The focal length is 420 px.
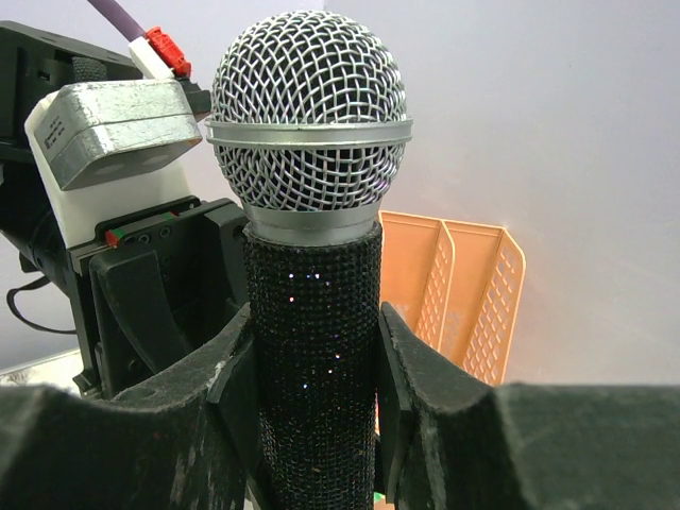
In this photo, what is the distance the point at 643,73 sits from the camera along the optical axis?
1.287 ft

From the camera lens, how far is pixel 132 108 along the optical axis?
0.448 ft

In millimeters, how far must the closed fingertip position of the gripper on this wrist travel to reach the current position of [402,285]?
434

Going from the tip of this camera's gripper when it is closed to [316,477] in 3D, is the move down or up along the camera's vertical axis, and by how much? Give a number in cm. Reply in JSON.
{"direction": "down", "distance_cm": 4.2}

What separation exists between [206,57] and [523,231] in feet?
1.676

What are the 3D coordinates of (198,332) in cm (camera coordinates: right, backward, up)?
(-7.0, -20.0, -3.6)

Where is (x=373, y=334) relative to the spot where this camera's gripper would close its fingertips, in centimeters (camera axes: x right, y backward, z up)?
(1.4, 3.5, -0.1)

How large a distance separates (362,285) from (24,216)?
0.629ft

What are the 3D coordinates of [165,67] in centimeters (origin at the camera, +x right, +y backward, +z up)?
(-6.6, -15.3, 7.1)

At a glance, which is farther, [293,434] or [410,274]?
[410,274]

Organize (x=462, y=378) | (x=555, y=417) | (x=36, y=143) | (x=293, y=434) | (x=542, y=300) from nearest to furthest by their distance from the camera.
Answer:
(x=555, y=417) → (x=462, y=378) → (x=293, y=434) → (x=36, y=143) → (x=542, y=300)

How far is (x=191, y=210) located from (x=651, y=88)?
0.436 metres

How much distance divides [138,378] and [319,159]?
6.10 inches

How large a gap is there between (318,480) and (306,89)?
10.2 centimetres

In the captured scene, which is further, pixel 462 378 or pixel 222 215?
pixel 222 215

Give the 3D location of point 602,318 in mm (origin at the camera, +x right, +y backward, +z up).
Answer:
(294, -468, -68)

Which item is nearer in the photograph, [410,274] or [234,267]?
[234,267]

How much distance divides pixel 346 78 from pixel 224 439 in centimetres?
7.4

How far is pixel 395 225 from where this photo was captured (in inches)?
21.10

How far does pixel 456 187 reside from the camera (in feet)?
1.903

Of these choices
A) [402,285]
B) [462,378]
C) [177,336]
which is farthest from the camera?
[402,285]

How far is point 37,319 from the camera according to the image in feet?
1.986

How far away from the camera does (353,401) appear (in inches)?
4.42

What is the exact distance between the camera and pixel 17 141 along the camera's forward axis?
0.190m

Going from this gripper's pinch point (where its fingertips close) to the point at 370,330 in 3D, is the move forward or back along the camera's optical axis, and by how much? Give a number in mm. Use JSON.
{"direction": "back", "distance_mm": 37}

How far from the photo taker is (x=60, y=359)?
599 mm

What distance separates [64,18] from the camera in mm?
490
